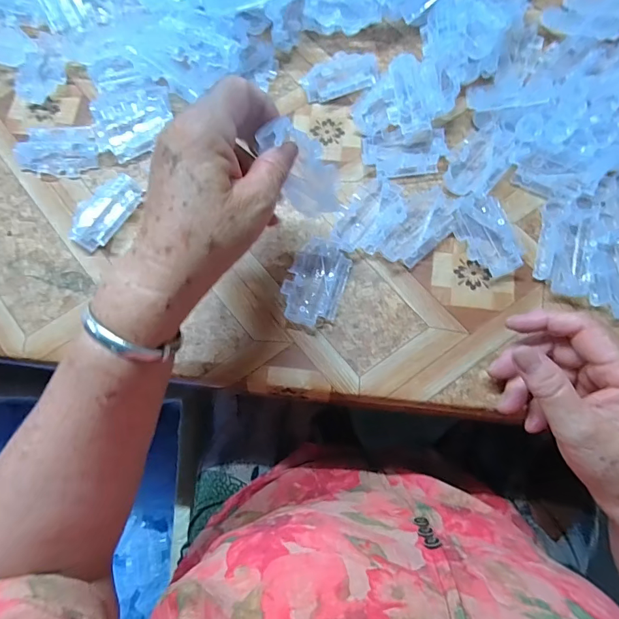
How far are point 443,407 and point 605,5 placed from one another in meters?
0.392

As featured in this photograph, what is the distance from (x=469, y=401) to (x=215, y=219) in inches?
8.62

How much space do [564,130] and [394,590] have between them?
0.360m

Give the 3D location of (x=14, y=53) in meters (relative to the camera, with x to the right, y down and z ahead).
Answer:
(-0.276, -0.239, 0.381)

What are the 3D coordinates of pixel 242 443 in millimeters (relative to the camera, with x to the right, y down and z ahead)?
(-71, 143, 436)

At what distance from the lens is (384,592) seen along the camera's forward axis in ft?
0.717

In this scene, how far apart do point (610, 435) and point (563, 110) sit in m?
0.268

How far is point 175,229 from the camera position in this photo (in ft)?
0.669

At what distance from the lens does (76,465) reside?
0.220 metres

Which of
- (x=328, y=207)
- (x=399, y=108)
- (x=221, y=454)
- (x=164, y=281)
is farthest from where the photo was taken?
(x=221, y=454)

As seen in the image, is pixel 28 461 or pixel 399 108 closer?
pixel 28 461

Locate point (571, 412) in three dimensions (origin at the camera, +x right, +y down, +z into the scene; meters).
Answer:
(0.150, 0.059, 0.234)

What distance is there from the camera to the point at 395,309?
31.8cm

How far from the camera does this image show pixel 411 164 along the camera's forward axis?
1.134 ft

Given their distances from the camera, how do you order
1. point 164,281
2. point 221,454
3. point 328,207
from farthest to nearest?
point 221,454 → point 328,207 → point 164,281

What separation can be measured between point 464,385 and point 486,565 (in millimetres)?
114

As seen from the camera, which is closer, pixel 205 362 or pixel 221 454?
pixel 205 362

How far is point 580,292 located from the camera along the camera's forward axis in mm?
303

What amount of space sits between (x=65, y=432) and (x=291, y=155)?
0.204m

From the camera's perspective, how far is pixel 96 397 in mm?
216

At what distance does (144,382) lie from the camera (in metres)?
0.226

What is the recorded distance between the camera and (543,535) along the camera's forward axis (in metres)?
0.396

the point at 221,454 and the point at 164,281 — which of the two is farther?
the point at 221,454
